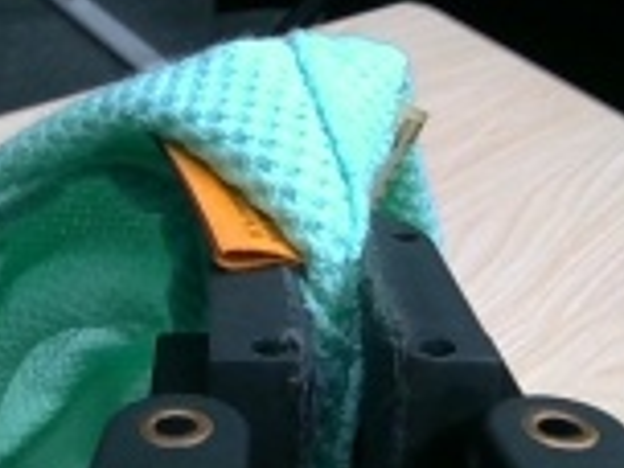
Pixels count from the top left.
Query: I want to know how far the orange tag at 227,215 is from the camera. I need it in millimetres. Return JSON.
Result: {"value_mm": 98}
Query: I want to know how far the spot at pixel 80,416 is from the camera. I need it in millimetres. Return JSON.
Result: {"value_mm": 147}
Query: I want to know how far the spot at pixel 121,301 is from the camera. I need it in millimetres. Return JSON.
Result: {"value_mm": 143}
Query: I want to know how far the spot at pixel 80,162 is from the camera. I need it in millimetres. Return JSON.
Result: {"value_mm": 120}
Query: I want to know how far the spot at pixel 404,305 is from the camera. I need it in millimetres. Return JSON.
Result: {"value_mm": 86}
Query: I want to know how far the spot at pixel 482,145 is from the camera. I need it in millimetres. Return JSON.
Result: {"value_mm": 639}
